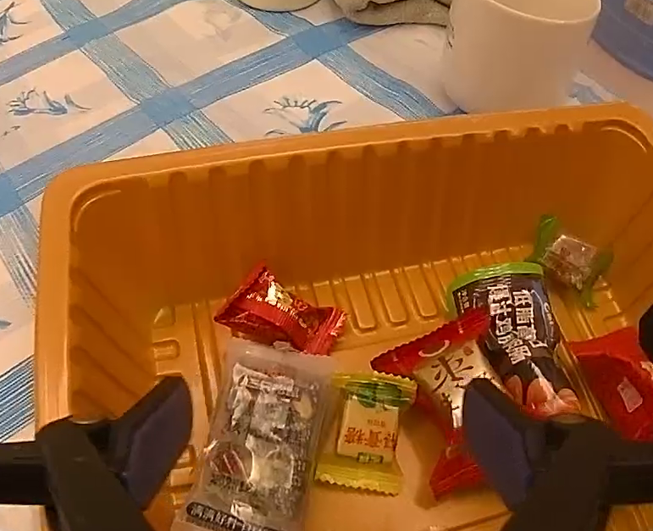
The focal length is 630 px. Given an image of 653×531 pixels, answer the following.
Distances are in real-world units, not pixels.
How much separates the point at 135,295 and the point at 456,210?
0.146 metres

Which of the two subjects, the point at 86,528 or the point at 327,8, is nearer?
the point at 86,528

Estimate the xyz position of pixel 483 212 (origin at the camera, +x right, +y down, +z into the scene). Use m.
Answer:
(0.073, -0.025, 0.287)

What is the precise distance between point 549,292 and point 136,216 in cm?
19.0

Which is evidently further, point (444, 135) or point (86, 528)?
point (444, 135)

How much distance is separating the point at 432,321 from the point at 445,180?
6.2 centimetres

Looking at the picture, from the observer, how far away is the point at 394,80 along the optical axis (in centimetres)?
38.5

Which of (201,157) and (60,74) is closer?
(201,157)

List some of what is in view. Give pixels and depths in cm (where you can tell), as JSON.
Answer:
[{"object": "green-ended sweet", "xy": [573, 255], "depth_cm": 28.1}, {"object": "dark nut bar", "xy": [514, 344], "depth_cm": 24.6}, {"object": "white mug", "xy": [518, 30], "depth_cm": 29.7}, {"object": "clear packet", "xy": [256, 445]}, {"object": "yellow candy", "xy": [366, 433], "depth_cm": 22.9}, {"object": "orange plastic tray", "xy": [260, 174], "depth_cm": 24.6}]

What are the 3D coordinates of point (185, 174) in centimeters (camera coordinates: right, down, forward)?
(-5.4, -3.5, 23.8)

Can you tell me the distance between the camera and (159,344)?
10.34 inches

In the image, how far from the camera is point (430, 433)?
0.244m

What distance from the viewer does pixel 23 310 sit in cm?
27.0

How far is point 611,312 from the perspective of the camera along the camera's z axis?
0.285 meters

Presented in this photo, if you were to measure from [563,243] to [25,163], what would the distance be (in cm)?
28.9

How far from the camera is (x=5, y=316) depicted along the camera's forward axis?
267mm

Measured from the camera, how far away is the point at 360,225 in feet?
0.899

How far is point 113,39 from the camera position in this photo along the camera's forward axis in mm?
400
